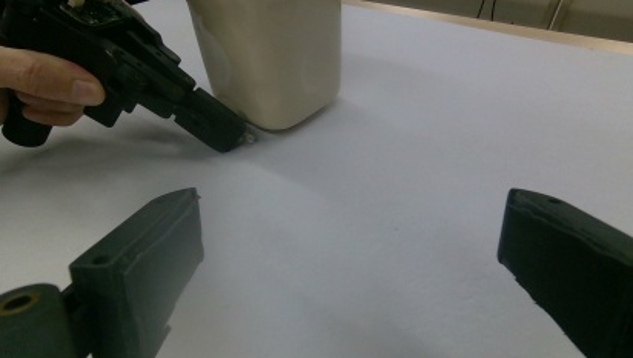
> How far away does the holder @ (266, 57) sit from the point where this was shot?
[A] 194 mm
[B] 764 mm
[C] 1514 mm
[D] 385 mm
[A]
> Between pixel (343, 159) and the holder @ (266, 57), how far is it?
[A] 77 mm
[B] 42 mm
[A]
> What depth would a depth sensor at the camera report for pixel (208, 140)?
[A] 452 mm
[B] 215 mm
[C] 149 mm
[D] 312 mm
[B]
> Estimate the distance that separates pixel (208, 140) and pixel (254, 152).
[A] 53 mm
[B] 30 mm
[B]
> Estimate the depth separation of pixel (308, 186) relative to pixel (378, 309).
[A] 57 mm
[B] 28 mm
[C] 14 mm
[A]
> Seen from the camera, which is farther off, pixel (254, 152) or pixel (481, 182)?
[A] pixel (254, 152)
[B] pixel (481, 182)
[A]
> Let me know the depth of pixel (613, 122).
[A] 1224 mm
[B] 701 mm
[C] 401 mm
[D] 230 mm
[D]
